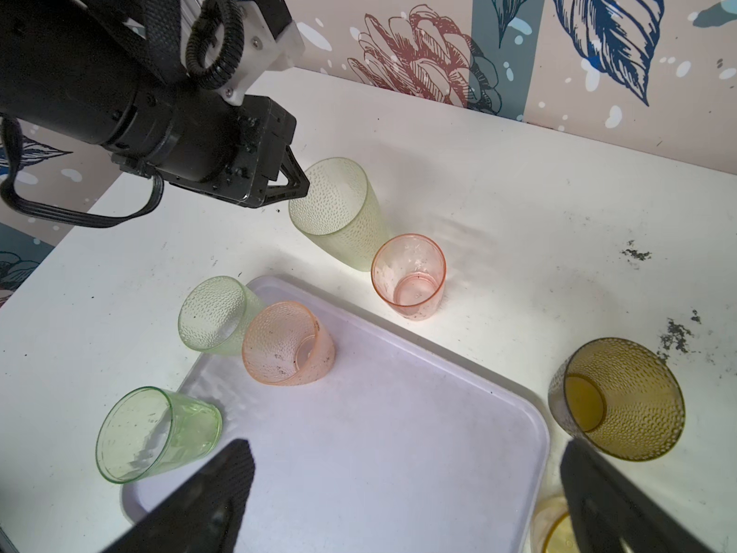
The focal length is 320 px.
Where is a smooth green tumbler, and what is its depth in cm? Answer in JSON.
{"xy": [148, 422], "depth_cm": 32.9}
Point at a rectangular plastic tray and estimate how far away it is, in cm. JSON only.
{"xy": [401, 453], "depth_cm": 31.3}
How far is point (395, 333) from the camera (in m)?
0.362
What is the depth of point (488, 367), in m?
0.333
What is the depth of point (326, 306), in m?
0.381
